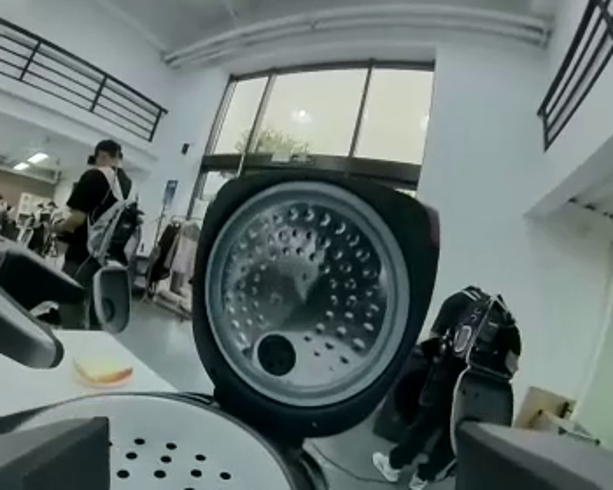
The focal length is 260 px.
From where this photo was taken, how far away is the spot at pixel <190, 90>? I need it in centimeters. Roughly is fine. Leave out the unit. 478
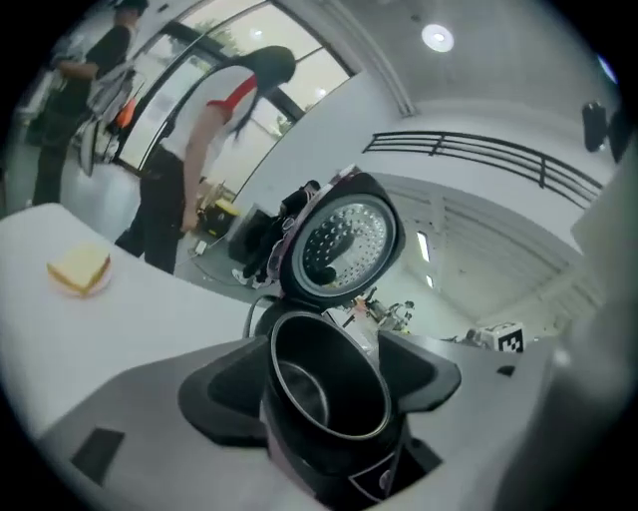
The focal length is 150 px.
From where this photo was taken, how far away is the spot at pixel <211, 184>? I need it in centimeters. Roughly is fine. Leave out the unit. 194
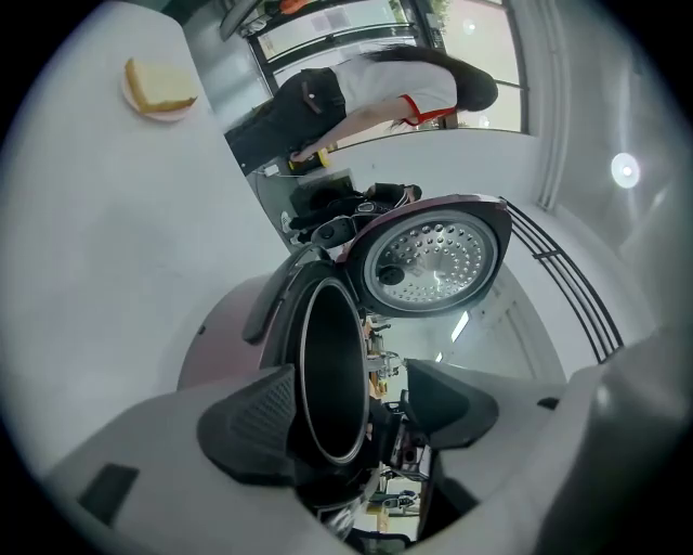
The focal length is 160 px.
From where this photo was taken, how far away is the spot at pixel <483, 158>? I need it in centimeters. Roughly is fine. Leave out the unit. 196
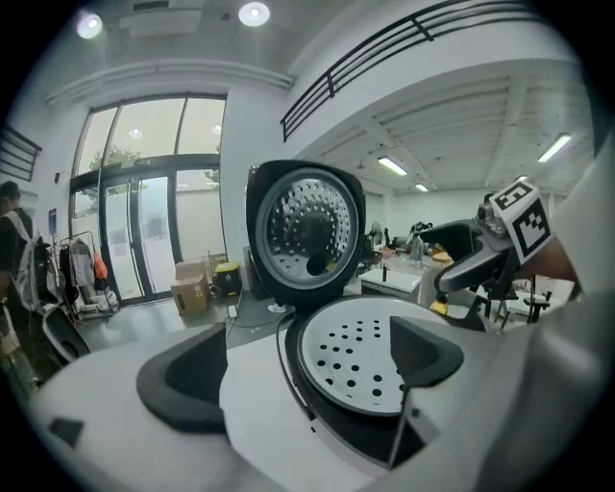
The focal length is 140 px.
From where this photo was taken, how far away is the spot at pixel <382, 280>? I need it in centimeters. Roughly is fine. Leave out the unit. 147
